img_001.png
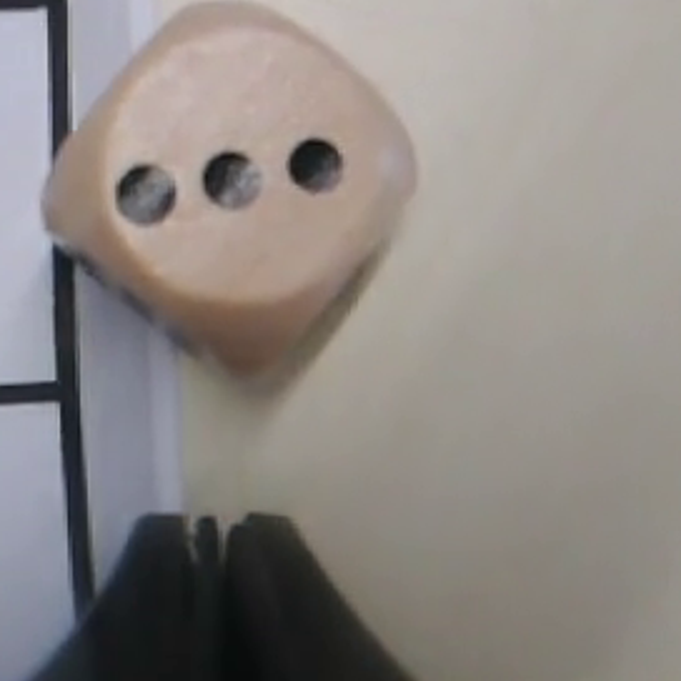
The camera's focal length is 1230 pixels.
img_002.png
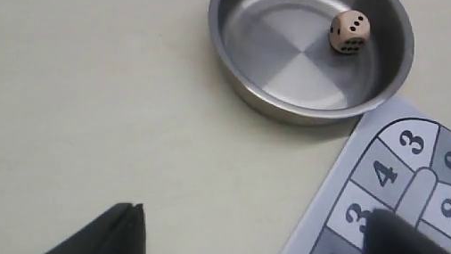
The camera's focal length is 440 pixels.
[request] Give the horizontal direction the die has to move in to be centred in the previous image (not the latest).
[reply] Right
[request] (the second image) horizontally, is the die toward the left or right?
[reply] Right
